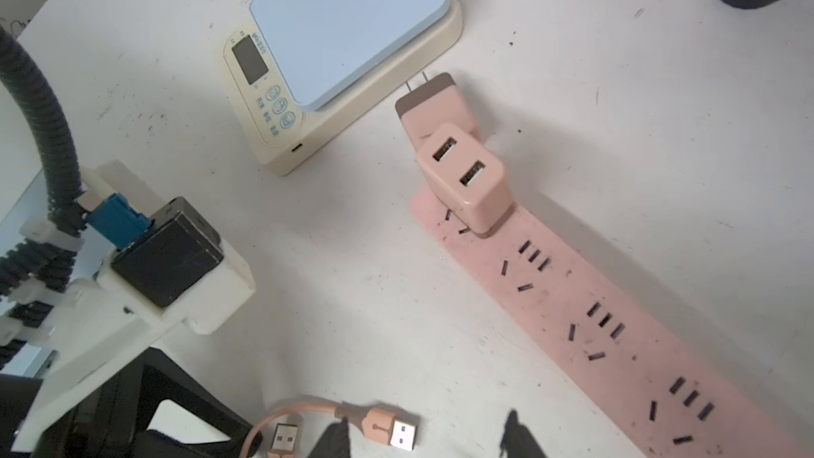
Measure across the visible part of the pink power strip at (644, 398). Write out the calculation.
Actual size ≈ 4.3 cm
Opposite edges: (619, 427), (688, 349)
Size in pixels = sqrt((688 - 619)^2 + (427 - 349)^2) = 104 px
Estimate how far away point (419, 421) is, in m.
0.218
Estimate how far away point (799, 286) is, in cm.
19.0
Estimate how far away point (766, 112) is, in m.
0.218
